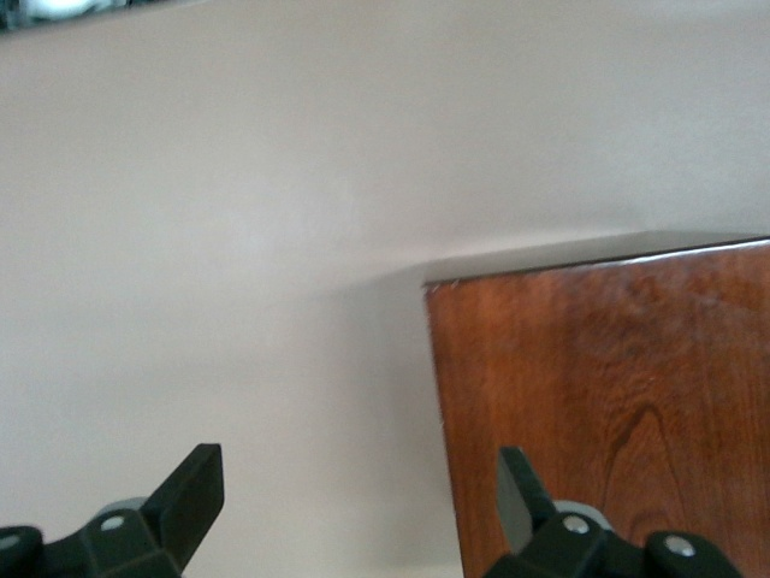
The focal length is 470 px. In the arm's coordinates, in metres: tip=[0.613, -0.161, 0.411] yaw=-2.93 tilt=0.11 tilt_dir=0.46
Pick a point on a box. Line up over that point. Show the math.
Box: at (602, 411)
Spot straight below the gripper: (416, 304)
Offset right in the image ≈ 0.154 m
Offset up in the image ≈ -0.055 m
Image right, in the arm's axes = (cos(yaw), sin(yaw)) = (cos(-2.93), sin(-2.93)) = (-0.978, -0.210)
Image up, in the arm's axes = (-sin(yaw), cos(yaw)) = (0.210, -0.978)
Move = offset right * image right + offset up * image up = 0.154 * (-0.978, -0.210) + (-0.055) * (0.210, -0.978) = (-0.162, 0.021) m
Goal = tip + move = (0.613, -0.161) + (-0.162, 0.021) = (0.451, -0.140) m
Length of the move = sqrt((-0.162)^2 + 0.021^2) = 0.163 m
Lined up already (within 0.02 m)? 0.163 >= 0.02, so no
